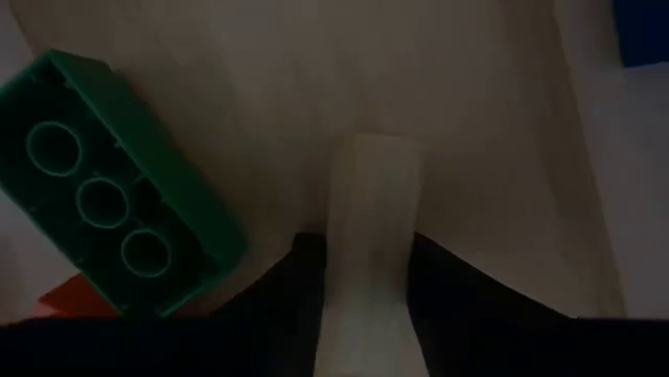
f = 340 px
Given 20 cm, is the upturned green brick located at <105, 189> nearer the camera than that?
[a] Yes
[b] No

[a] Yes

Verify: the point at <233, 189> has smaller depth from the camera than the point at <53, 219>.
[a] Yes
[b] No

[b] No

Could you tell me how far apart the tan wooden block located at <371, 219> and the upturned green brick located at <105, 189> really are?
[a] 6.6 cm
[b] 27.7 cm
[c] 17.2 cm
[d] 10.7 cm

[a] 6.6 cm

If you measured straight from the point at <233, 189> to the point at <216, 153> with a ruler, what would you get?

1.1 cm.

What's the distance to the tan wooden block located at <371, 219> from the camera position?
[a] 9.0 cm
[b] 16.6 cm

[a] 9.0 cm

depth of the point at <216, 153>
[a] 2.3 cm
[b] 9.7 cm
[c] 1.1 cm
[d] 4.7 cm

[b] 9.7 cm

What's the depth of the point at <387, 191> in this frame?
[a] 20.5 cm
[b] 13.5 cm
[c] 8.9 cm

[c] 8.9 cm

